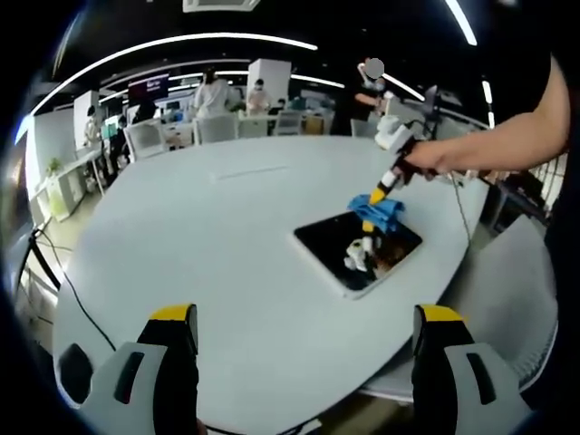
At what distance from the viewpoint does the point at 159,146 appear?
148.6cm

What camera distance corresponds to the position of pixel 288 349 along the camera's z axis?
0.580 feet

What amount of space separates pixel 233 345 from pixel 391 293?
22.3 centimetres

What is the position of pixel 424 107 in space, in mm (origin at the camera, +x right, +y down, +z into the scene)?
(1367, -1261, 1517)

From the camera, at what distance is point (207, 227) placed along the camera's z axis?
343mm

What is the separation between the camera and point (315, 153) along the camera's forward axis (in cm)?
86.3

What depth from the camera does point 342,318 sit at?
21.3 centimetres

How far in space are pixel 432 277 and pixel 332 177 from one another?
1.429 feet

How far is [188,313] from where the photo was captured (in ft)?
0.281

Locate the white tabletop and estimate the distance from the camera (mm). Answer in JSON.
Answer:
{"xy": [199, 227], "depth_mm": 341}

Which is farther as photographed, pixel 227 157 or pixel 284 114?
pixel 284 114

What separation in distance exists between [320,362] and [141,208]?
1.708 feet

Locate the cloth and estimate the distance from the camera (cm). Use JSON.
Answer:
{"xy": [379, 209], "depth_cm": 39.3}

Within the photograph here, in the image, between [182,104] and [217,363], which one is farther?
[182,104]

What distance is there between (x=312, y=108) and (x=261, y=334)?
5348mm

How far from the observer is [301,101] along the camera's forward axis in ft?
12.895

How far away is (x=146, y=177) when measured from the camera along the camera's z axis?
567 millimetres

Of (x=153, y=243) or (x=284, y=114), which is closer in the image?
(x=153, y=243)

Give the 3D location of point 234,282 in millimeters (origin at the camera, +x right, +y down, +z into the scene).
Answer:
(-92, 84, 247)

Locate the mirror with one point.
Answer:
[357, 251]
